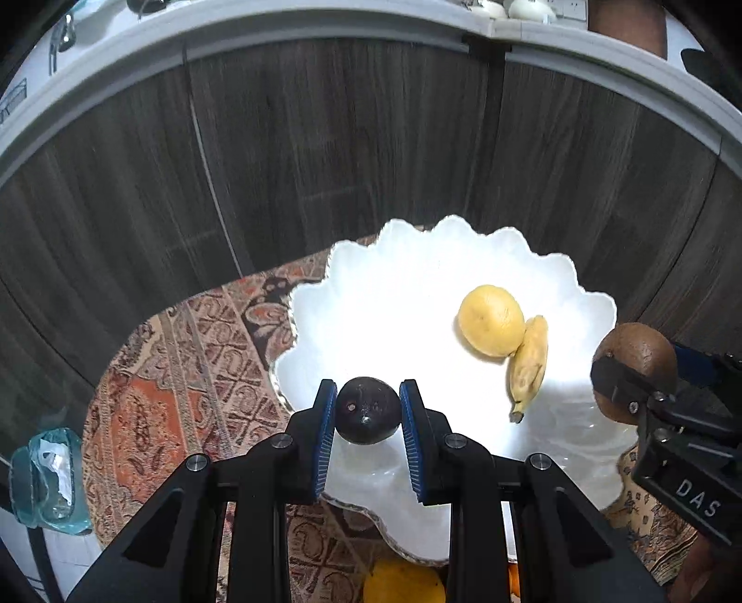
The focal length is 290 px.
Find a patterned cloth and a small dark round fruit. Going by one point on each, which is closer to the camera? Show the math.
Patterned cloth: at (186, 371), depth ≈ 22.7 cm
Small dark round fruit: at (367, 411), depth ≈ 10.6 cm
Compare the depths: 10.6 < 22.7
Closer: small dark round fruit
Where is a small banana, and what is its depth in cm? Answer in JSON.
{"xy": [529, 361], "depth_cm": 20.0}
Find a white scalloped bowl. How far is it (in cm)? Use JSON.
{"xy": [352, 297], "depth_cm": 23.7}
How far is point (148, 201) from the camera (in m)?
0.252
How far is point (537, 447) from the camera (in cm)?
17.6
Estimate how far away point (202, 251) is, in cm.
34.2
